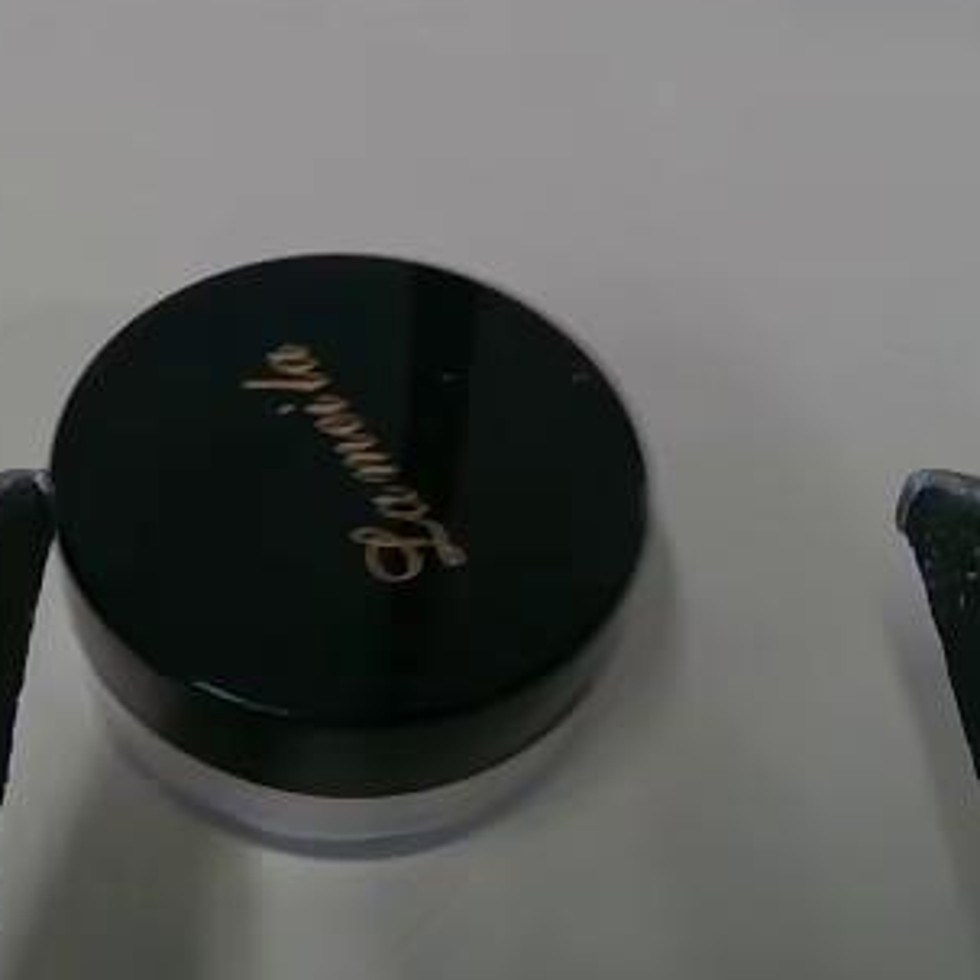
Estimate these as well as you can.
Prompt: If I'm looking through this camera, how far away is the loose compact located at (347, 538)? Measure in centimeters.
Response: 9.3 cm.

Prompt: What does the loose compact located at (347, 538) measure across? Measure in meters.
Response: 0.047 m.

